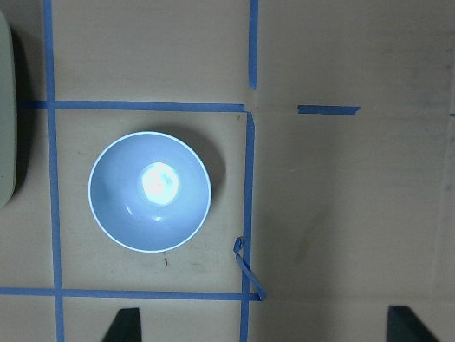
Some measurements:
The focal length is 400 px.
the blue bowl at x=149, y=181 side-to-side offset relative to the gripper: 4.7 inches to the left
forward gap from the fingertips along the gripper's pointing direction to the blue bowl: 13.2 inches
